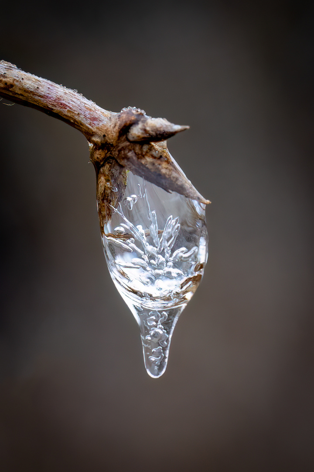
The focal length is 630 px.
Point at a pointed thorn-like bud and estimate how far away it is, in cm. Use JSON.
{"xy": [157, 168], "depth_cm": 4.0}
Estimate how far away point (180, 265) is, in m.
0.04
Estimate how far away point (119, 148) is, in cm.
4.0
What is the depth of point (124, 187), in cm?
4.1
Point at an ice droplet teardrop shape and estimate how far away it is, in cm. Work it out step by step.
Position in the image: (155, 260)
Edges: (152, 184), (158, 376)
Size in the image = √((158 − 152)² + (376 − 184)²) = 192 px
Physical size ≈ 1.3 cm
Depth = focal length × physical size ÷ size in the image = 630 × 1.3 ÷ 192 = 4.3 cm
